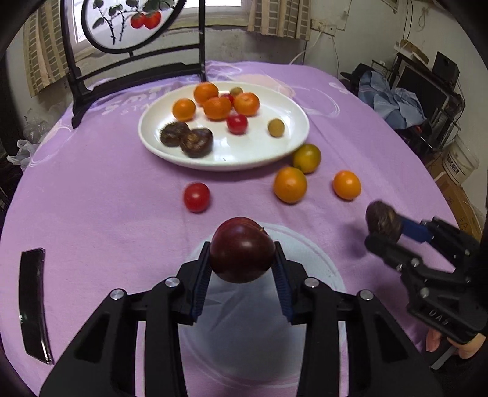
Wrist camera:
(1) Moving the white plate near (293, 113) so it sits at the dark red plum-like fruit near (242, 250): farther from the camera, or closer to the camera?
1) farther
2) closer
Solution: 2
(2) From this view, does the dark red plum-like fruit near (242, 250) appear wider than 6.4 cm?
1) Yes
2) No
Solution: 2
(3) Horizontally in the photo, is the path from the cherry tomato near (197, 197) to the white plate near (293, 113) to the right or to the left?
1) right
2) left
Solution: 1
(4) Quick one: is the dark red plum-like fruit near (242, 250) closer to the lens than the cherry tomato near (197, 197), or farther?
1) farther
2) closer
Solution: 2
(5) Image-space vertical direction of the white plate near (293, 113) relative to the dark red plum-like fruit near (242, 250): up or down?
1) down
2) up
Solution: 2
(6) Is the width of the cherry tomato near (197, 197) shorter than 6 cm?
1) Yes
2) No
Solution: 1
